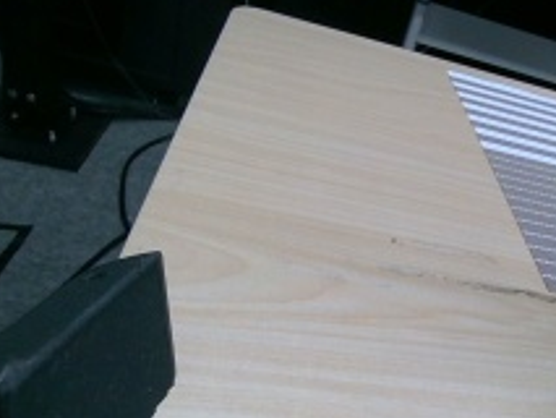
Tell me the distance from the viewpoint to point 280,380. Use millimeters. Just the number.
204
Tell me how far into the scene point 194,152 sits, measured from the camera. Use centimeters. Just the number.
31.5
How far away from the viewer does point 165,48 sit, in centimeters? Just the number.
160.7
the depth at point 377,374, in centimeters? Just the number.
21.1
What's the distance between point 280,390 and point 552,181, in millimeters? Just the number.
274
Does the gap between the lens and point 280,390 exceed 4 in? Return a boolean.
True
